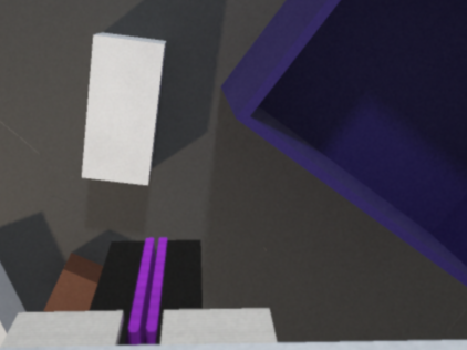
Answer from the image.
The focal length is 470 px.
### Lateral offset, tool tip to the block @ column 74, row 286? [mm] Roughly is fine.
Left by 49 mm

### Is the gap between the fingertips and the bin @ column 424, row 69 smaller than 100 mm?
No

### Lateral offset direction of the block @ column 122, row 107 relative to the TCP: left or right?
Left

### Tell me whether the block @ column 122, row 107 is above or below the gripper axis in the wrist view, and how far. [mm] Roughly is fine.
Up by 9 mm

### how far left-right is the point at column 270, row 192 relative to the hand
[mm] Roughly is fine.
Right by 45 mm

